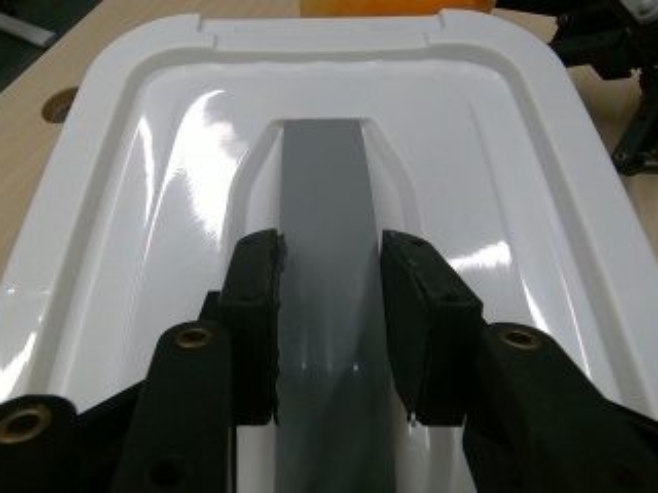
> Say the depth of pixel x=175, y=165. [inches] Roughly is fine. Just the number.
7
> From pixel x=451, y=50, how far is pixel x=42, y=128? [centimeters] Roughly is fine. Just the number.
36
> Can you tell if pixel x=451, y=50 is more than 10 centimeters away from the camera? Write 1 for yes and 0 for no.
1
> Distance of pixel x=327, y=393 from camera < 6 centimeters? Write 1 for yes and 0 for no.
0
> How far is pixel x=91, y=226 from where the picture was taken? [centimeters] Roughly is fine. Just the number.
17
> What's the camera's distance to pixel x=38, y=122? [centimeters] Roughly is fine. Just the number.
39
